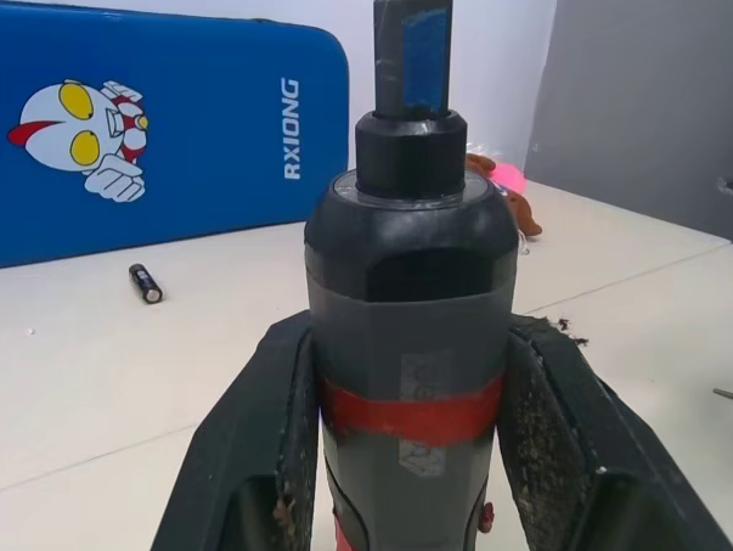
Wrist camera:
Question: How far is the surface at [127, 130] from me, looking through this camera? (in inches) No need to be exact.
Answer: 15

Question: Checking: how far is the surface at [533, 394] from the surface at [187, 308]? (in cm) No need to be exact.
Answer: 30

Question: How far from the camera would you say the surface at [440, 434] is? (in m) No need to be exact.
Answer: 0.08

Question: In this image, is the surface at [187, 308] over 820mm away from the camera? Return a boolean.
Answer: false

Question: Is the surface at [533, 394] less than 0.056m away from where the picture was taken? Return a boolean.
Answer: false

